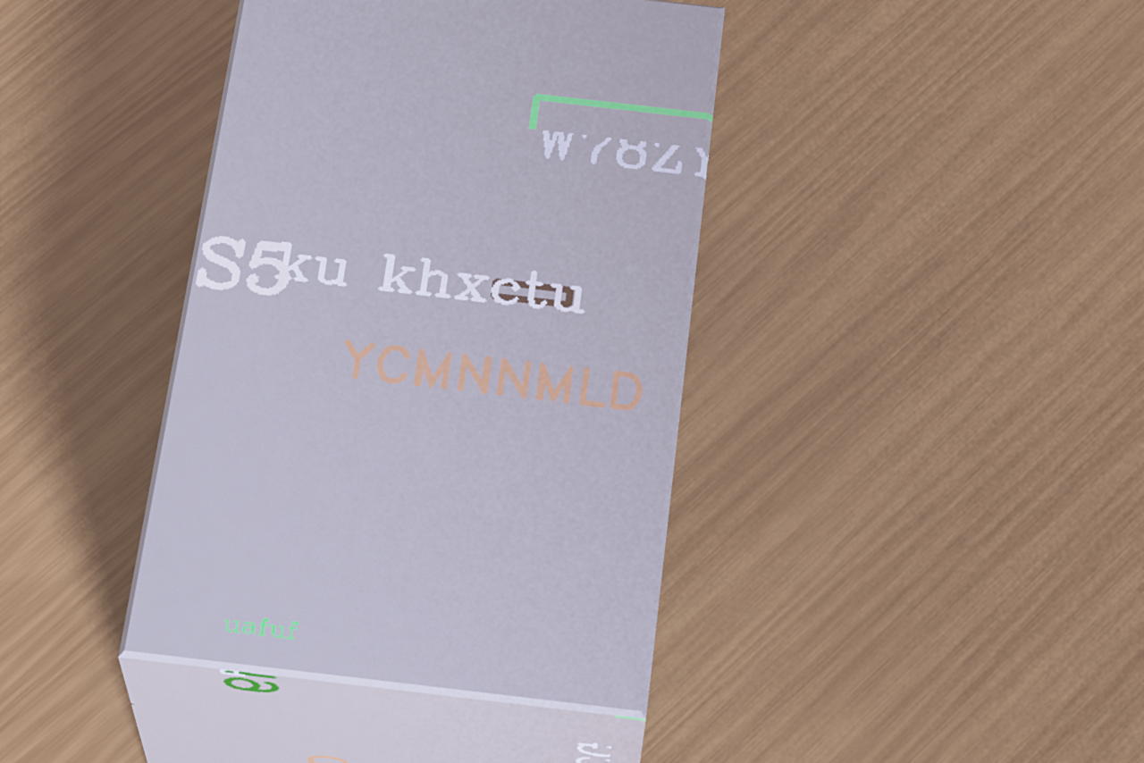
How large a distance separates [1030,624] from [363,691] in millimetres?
127

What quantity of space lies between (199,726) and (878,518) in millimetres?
123

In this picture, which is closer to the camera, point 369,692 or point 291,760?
point 369,692

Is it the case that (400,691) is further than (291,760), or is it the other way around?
(291,760)

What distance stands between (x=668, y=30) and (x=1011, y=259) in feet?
0.294

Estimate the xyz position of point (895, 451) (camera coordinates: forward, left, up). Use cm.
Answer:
(55.1, -5.4, -1.2)

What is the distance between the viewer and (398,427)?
0.479m

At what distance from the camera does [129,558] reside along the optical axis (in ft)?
1.768

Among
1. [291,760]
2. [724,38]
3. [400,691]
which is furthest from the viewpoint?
[724,38]

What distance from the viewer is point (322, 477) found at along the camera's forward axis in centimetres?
47.6

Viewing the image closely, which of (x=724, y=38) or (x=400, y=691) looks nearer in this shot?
(x=400, y=691)

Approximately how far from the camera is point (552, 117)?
502mm

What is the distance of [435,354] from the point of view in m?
0.484

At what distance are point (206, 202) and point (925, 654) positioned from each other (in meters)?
0.138

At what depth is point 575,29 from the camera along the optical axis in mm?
509

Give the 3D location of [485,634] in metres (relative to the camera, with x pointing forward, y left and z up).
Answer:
(0.466, 0.012, -0.036)

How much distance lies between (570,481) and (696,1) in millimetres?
139

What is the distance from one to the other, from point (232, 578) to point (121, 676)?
69 mm

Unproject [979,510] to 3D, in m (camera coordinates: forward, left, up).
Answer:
(0.546, -0.067, -0.021)

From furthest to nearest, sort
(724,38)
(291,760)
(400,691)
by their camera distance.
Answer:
(724,38) > (291,760) > (400,691)

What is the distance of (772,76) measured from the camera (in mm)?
581

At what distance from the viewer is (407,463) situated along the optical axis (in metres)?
0.477

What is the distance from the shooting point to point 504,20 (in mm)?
509
